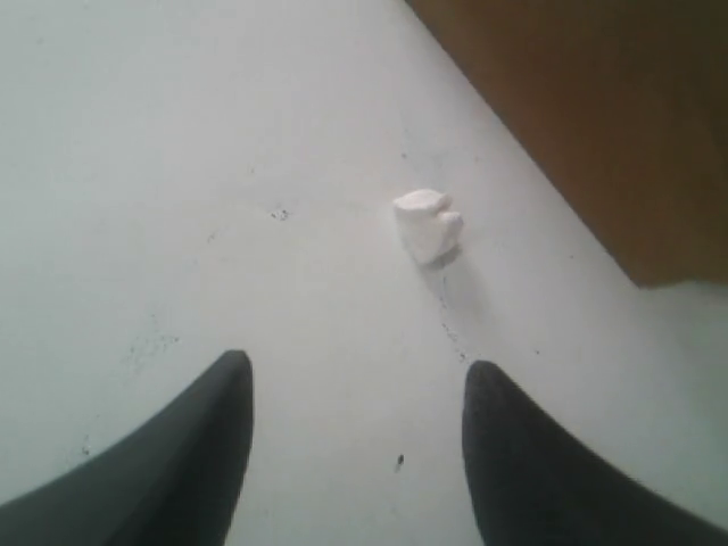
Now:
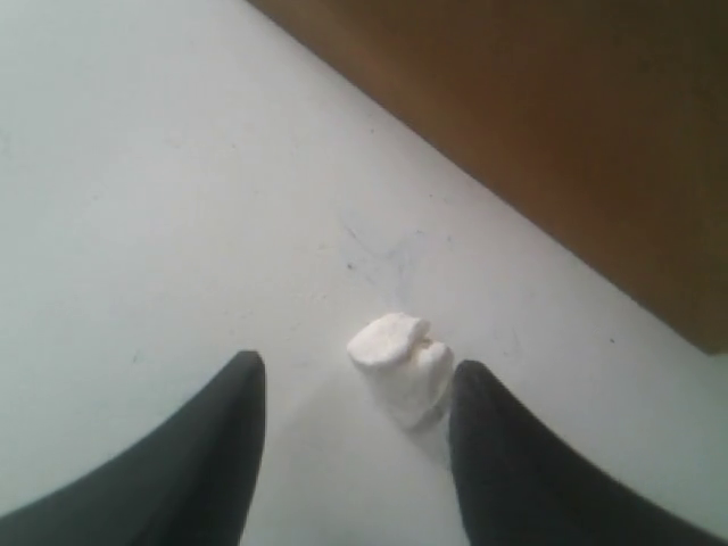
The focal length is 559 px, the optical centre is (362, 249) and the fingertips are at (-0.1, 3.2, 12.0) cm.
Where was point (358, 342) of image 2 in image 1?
[401, 199]
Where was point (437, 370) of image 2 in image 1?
[451, 229]
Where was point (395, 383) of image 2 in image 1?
[420, 229]
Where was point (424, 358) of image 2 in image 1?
[445, 218]
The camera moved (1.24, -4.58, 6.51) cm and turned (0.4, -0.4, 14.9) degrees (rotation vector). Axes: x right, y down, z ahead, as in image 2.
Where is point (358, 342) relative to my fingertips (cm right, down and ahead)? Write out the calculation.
Match in image 1: (401, 199)
Lens distortion: small
With the camera's turn undone = (401, 199) rotated by (-0.4, 0.4, -14.9) degrees = (391, 194)
Shift in y = 194 − 342 = -148 px
Pixels from centre = 194 − 249 = -55 px
Depth = (focal length × move down − pixels from centre × move ahead) ÷ shift = (559 × (-4.58) − (-55) × 6.51) ÷ (-148) = (-2560.22 − (-358.05)) ÷ (-148) = -2202.17 ÷ (-148) = 14.9 cm
Right of the camera = (x − centre x) × depth ÷ focal length = (358 − 362) × 14.9 ÷ 559 = -0.1 cm
Down from the camera = (y − centre y) × depth ÷ focal length = (342 − 249) × 14.9 ÷ 559 = 2.5 cm
From the fingertips = (right, down, depth) − fingertips = (-0.1, 2.5, 14.9) − (-0.1, 3.2, 12.0) = (0.0, -0.7, 2.9) cm
Would the fingertips close on that exact spot? no
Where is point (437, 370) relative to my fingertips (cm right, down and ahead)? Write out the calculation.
Match in image 1: (451, 229)
Lens distortion: small
With the camera's turn undone = (451, 229) rotated by (-0.4, 0.4, -14.9) degrees = (447, 210)
Shift in y = 210 − 370 = -160 px
Pixels from centre = 210 − 249 = -39 px
Depth = (focal length × move down − pixels from centre × move ahead) ÷ shift = (559 × (-4.58) − (-39) × 6.51) ÷ (-160) = (-2560.22 − (-253.89)) ÷ (-160) = -2306.33 ÷ (-160) = 14.4 cm
Right of the camera = (x − centre x) × depth ÷ focal length = (437 − 362) × 14.4 ÷ 559 = 1.9 cm
Down from the camera = (y − centre y) × depth ÷ focal length = (370 − 249) × 14.4 ÷ 559 = 3.1 cm
From the fingertips = (right, down, depth) − fingertips = (1.9, 3.1, 14.4) − (-0.1, 3.2, 12.0) = (2.0, -0.1, 2.4) cm
Would the fingertips close on that exact spot? no
